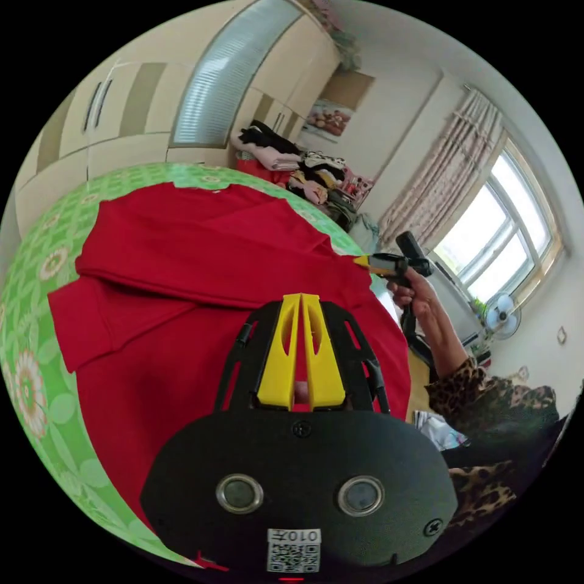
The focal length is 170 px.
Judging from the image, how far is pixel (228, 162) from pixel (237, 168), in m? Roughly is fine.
approx. 0.2 metres
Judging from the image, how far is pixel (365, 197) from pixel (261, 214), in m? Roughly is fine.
approx. 2.2 metres
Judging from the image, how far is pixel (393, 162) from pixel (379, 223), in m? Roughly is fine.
approx. 0.9 metres
